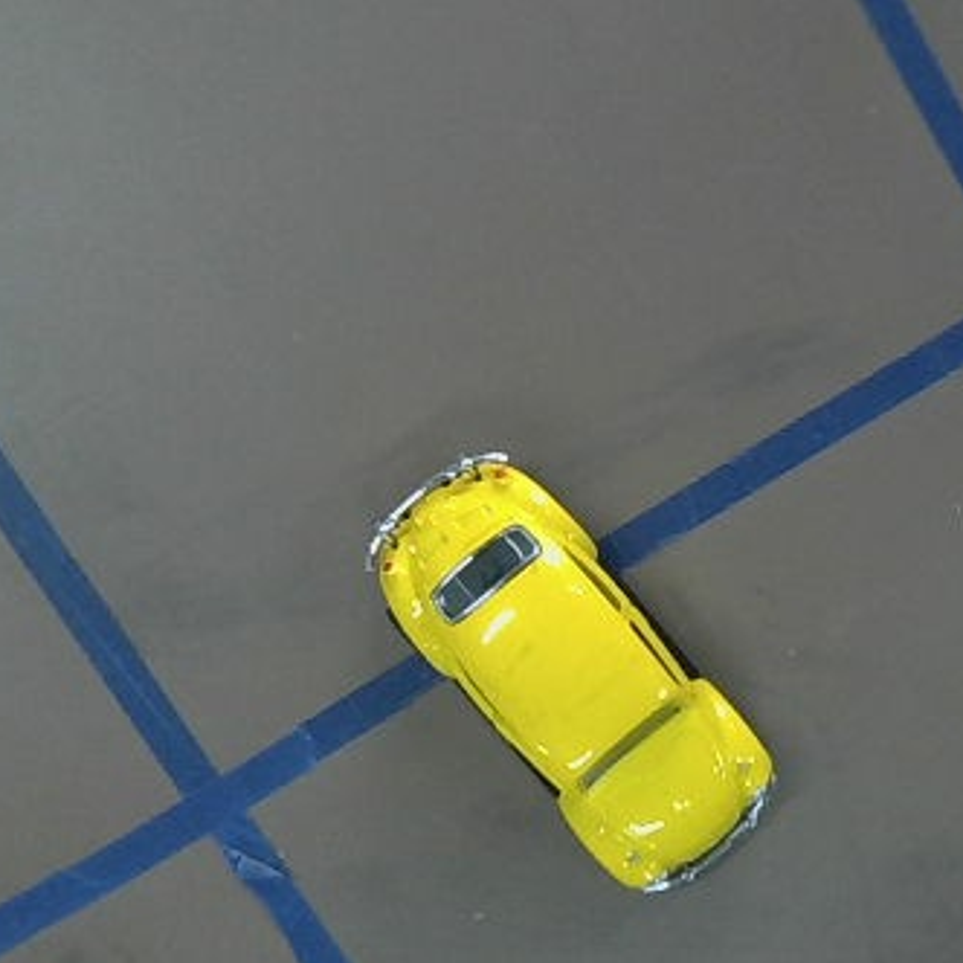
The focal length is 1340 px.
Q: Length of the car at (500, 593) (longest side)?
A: The real-world length of the car at (500, 593) comes to approximately 11.3 cm.
